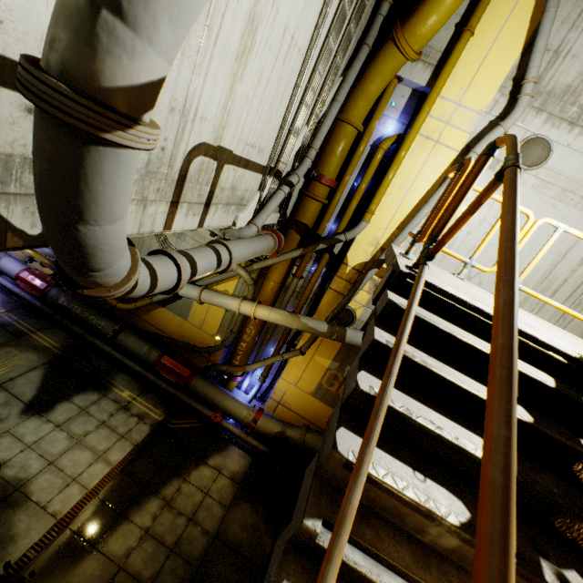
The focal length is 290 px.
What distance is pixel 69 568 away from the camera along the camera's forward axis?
5992 mm

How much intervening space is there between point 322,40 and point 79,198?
6170 millimetres

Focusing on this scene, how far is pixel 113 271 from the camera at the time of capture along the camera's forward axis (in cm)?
236

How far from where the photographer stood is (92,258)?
2082 mm

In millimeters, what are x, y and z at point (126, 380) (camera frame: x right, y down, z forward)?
(-5907, 3173, 10414)

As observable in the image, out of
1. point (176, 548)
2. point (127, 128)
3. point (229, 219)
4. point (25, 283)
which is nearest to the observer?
point (127, 128)

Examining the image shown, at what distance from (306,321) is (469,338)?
6.42 meters

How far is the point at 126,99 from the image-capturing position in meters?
1.47

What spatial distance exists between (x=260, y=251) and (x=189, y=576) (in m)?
7.62

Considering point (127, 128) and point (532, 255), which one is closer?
point (127, 128)

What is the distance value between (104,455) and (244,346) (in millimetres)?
5068

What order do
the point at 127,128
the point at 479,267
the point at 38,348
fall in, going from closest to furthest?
1. the point at 127,128
2. the point at 479,267
3. the point at 38,348

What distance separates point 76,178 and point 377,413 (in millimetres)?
2224

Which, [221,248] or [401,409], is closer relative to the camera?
[401,409]

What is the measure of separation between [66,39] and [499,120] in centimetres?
923

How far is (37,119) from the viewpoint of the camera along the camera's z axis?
1.48 metres

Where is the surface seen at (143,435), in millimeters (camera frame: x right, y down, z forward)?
(-4554, 4442, 8969)

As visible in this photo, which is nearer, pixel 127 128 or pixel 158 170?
pixel 127 128

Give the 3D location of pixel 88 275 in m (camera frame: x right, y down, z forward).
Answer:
(-1.58, -0.12, 2.27)

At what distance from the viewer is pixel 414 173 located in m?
8.12

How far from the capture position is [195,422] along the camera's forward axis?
1014cm

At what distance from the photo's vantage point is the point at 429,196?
26.8 feet

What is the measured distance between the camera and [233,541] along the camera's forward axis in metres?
7.61
